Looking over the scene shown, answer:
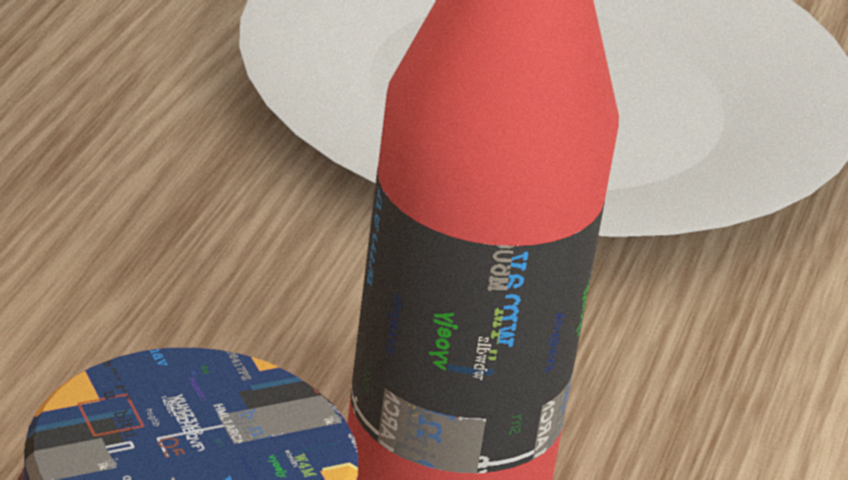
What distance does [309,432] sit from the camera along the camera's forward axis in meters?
0.51

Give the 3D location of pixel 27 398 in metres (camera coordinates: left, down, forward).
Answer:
(0.118, 0.047, 0.692)

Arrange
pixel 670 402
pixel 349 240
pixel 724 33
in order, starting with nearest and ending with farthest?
pixel 670 402, pixel 349 240, pixel 724 33

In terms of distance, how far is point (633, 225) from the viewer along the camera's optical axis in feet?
2.54

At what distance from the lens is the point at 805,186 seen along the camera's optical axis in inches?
31.59

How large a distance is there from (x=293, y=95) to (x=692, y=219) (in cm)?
14.9

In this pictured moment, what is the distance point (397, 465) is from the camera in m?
0.63

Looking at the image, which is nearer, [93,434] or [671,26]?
[93,434]

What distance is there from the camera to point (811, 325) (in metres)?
0.77

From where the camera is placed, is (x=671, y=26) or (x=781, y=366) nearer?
(x=781, y=366)

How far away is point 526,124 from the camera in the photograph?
22.29 inches

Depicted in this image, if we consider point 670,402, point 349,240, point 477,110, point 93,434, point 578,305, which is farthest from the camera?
point 349,240

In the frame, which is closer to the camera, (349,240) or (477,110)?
(477,110)

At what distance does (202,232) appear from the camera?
0.77 meters

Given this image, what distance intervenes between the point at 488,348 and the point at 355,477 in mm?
104

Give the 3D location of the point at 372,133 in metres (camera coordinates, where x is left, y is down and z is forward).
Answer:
(0.018, -0.037, 0.817)

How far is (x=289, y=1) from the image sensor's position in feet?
2.87

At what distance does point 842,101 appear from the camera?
33.70 inches

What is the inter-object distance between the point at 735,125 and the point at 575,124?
11.66 inches

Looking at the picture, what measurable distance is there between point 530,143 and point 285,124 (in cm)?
27.7

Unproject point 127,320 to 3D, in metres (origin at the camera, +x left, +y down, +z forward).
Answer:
(0.093, 0.025, 0.729)

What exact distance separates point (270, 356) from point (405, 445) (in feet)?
0.36

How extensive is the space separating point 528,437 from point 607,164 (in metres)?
0.08
